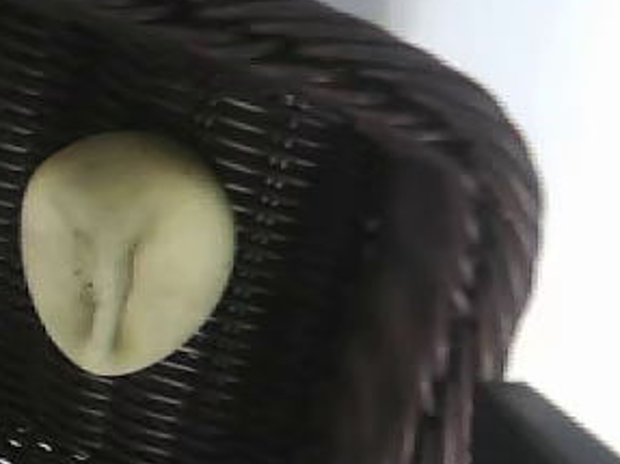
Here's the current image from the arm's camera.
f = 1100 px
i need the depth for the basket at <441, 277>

0.193 m

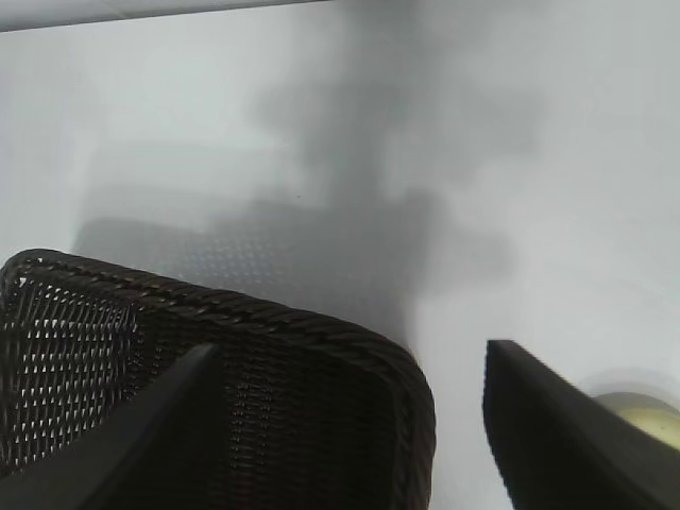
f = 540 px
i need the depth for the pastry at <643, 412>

0.269 m

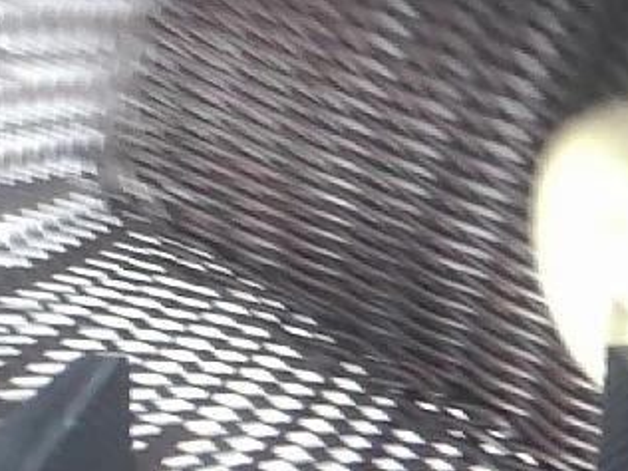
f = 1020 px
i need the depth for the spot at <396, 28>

0.253 m

